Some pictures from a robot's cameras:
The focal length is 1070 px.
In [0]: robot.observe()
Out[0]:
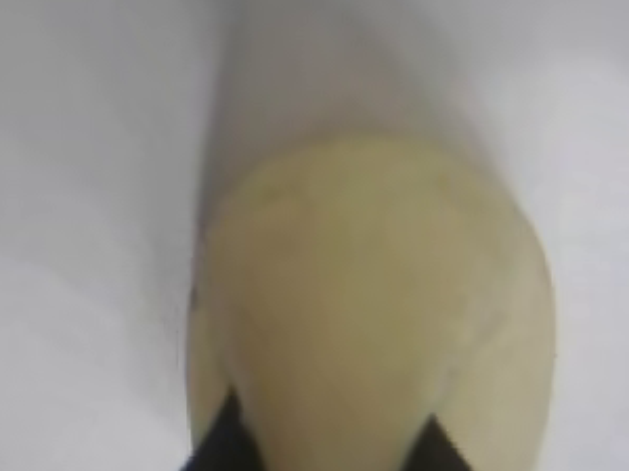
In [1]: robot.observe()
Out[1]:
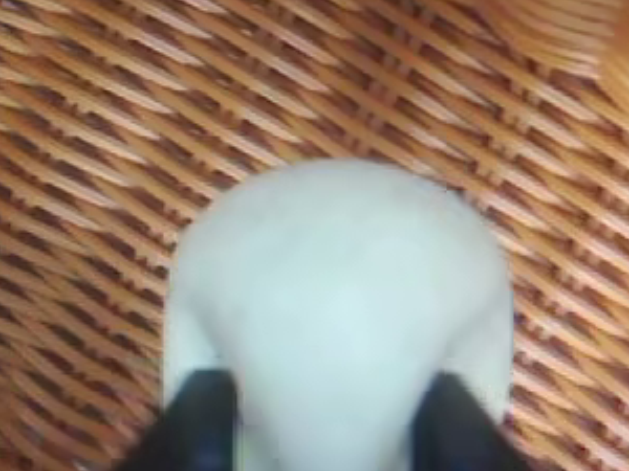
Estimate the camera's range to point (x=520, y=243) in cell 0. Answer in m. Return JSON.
{"result_m": 0.139}

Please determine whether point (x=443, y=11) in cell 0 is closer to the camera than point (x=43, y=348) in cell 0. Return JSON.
{"result": true}

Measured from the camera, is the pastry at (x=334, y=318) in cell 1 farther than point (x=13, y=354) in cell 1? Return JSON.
{"result": false}

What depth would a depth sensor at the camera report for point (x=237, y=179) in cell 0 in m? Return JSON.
{"result_m": 0.134}

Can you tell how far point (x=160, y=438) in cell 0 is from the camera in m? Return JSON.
{"result_m": 0.154}

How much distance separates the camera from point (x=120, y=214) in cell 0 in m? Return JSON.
{"result_m": 0.136}

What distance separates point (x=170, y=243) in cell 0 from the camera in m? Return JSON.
{"result_m": 0.138}

